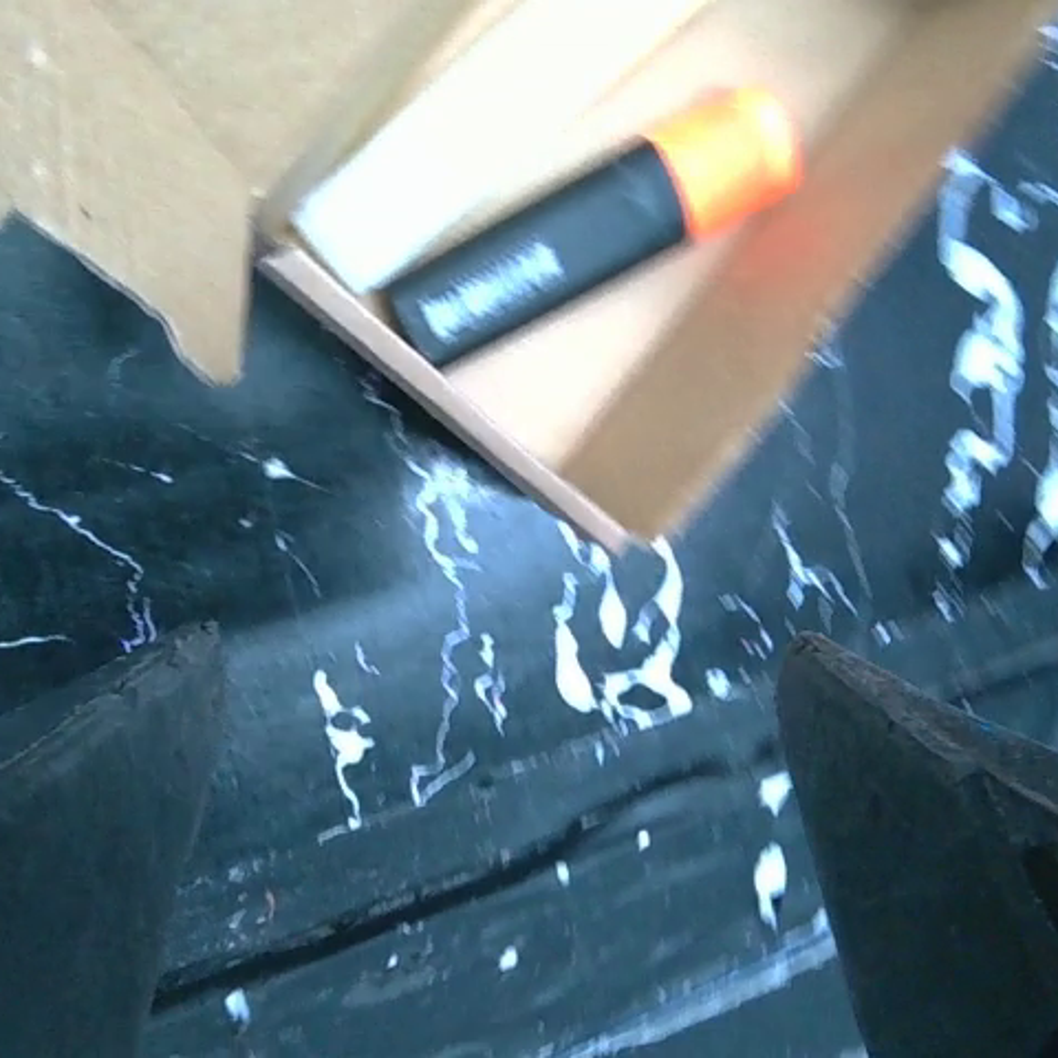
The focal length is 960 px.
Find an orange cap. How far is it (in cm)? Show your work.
Pixel: (728, 148)
Edges: (705, 101), (755, 209)
Size in pixels = √((755 − 705)² + (209 − 101)²) = 119 px
Actual size ≈ 2.8 cm
Depth = focal length × actual size ÷ size in pixels = 960 × 2.8 ÷ 119 = 22.6 cm
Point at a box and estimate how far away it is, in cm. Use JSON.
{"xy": [664, 364], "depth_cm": 24.0}
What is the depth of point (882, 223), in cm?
21.6
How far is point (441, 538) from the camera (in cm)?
24.3
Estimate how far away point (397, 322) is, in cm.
22.1
